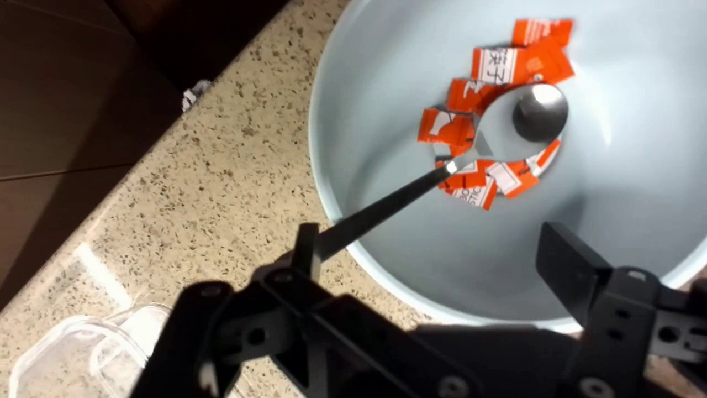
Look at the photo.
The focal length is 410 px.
Let me know the depth of the bowl among orange-white packets seen at [530, 61]. Answer in cm.
Answer:
22.6
I want to know how far the spoon seen at [397, 205] is from the camera. Answer in cm.
Answer:
19.2
depth from camera for the spot at pixel [284, 380]
Answer in cm.
Answer:
31.0
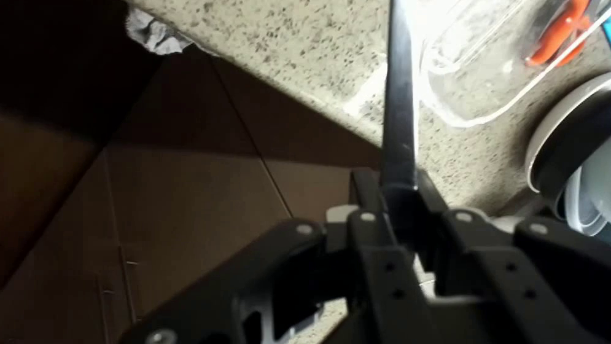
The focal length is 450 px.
Let me know the depth of the spot at pixel [291, 110]. Answer in cm.
Answer:
70.8
I want to know how far the spoon seen at [400, 71] is from the camera. Answer in cm.
Answer:
16.2
depth from camera for the spot at pixel [293, 183]
Answer in cm.
Answer:
65.4
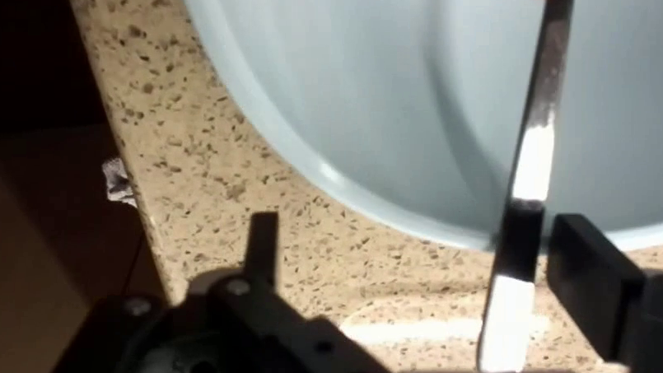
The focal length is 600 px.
Let me know the depth of the metal spoon seen at [544, 93]. Answer in cm.
Answer:
15.1
I want to know how far the spot at pixel [572, 179] is from the camera. Answer in cm.
Answer:
17.0
depth from camera for the spot at pixel [633, 165]
Answer in cm.
Answer:
17.1
